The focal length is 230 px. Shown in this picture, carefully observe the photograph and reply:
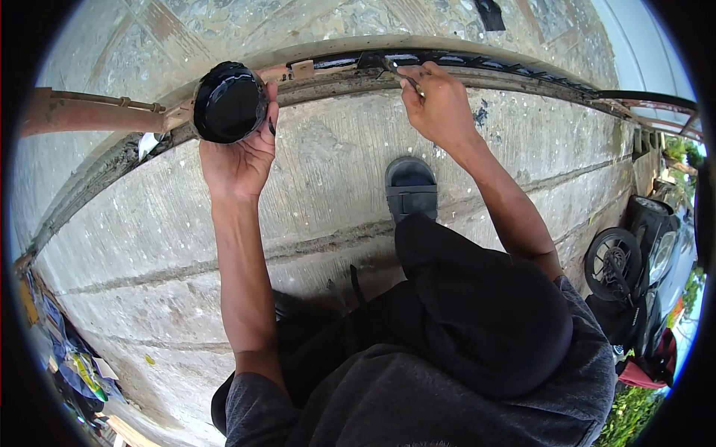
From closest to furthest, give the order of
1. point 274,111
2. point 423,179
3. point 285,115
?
1. point 274,111
2. point 285,115
3. point 423,179

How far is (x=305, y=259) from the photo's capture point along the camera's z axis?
520mm

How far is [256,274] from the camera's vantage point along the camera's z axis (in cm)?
25.2

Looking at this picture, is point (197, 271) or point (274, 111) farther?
point (197, 271)

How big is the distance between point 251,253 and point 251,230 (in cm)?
2.8

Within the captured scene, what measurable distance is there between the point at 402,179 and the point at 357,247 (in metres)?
0.19

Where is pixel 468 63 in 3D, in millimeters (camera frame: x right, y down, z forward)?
(231, -331, 377)

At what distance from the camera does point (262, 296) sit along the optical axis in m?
0.26

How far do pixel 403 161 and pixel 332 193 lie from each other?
15.9cm

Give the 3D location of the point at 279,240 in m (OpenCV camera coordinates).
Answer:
(-0.185, 0.056, 0.493)

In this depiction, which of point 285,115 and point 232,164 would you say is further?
point 285,115

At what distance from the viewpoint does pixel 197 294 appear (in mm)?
504

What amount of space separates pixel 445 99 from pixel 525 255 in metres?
0.22

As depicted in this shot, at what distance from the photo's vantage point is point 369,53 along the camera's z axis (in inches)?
12.03

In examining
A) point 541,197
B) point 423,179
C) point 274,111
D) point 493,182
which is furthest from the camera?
point 541,197

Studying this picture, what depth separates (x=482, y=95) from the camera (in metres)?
0.45

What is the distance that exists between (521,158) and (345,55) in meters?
0.55

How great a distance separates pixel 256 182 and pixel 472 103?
497 mm

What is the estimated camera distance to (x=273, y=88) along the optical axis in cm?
20.1

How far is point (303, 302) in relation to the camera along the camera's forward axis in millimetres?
553

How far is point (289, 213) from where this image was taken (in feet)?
1.55

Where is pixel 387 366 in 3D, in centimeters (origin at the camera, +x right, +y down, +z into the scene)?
(3.1, 18.0, 23.1)
